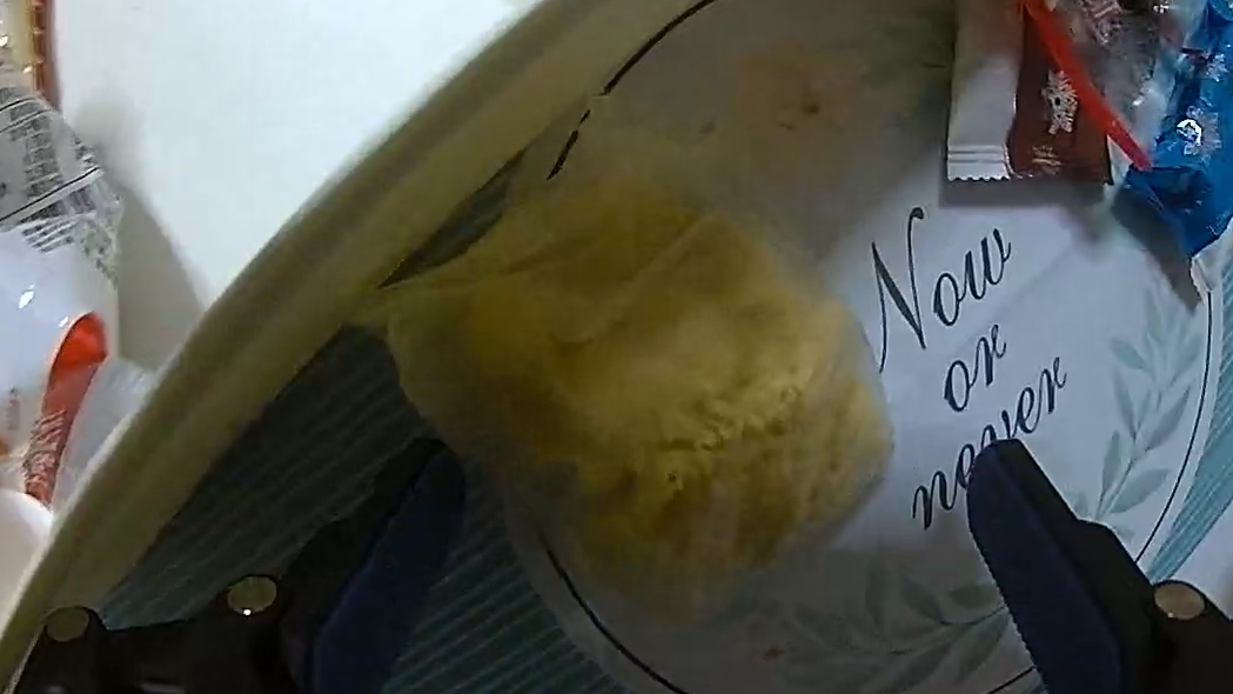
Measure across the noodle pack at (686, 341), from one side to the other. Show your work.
True size ≈ 5.9 cm
Opposite edges: (512, 494), (792, 250)
Size in the image = √((792 − 512)² + (494 − 250)²) = 371 px
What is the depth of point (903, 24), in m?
0.150
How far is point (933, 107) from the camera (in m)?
0.151
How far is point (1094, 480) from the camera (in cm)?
16.4
